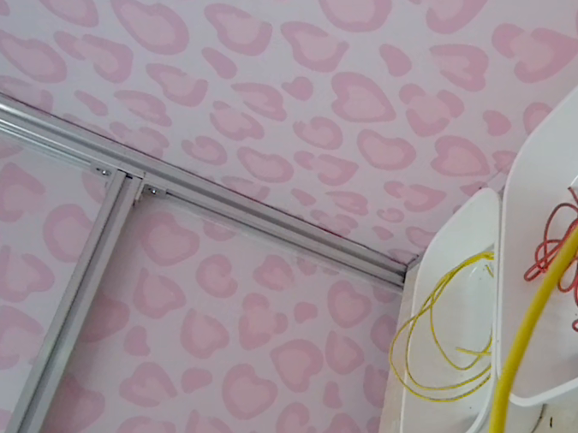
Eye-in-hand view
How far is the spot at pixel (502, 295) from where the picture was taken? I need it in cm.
Somewhere near 44.2 centimetres.

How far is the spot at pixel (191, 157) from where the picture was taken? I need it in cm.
Somewhere near 85.9 centimetres.

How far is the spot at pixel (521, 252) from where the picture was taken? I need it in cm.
Somewhere near 46.6 centimetres.

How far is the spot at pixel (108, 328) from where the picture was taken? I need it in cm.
Somewhere near 81.8 centimetres.

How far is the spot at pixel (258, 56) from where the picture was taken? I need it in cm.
Somewhere near 66.2 centimetres.

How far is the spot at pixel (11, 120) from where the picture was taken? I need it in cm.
Somewhere near 86.0 centimetres.

